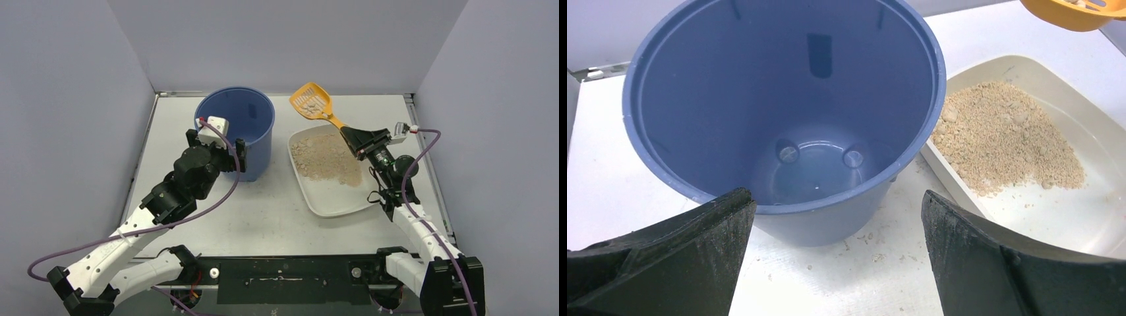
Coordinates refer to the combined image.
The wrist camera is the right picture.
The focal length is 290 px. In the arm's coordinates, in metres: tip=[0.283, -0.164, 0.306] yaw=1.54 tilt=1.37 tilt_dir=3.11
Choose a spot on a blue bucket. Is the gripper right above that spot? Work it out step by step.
Blue bucket: at (785, 98)
Going straight down, the gripper lands at: (836, 208)
Gap right in the image ≈ -0.082 m
Gap up in the image ≈ 0.219 m
Image right, in the arm's axes = (cos(yaw), sin(yaw)) = (cos(1.54), sin(1.54)) = (0.031, 1.000)
Image up, in the arm's axes = (-sin(yaw), cos(yaw)) = (-1.000, 0.031)
Move = gap right × image right + gap up × image up = -0.082 × (0.031, 1.000) + 0.219 × (-1.000, 0.031) = (-0.222, -0.075) m
New position = tip + move = (0.283, -0.164) + (-0.222, -0.075) = (0.061, -0.239) m
Distance to move = √((-0.222)² + (-0.075)²) = 0.234 m
Lined up (within 0.02 m)? 0.234 ≥ 0.02, so no
